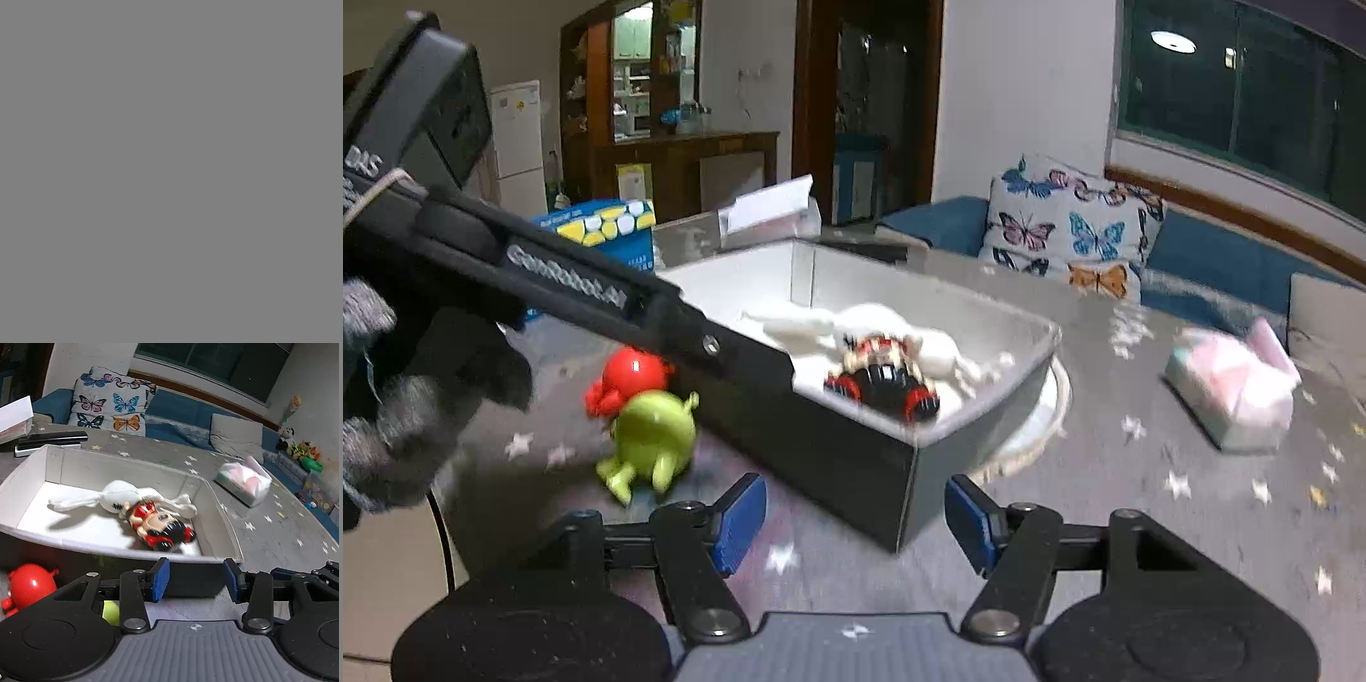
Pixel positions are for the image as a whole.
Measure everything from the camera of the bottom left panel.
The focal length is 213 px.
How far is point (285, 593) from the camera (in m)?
0.090
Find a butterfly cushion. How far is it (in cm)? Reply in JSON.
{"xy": [110, 405], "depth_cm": 136.3}
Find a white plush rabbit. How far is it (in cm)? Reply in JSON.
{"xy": [118, 496], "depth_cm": 28.7}
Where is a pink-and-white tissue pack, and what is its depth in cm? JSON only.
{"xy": [242, 482], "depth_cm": 50.0}
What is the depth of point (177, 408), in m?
1.841
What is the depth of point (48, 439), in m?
0.352
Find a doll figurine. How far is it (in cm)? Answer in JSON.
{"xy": [161, 528], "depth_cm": 25.1}
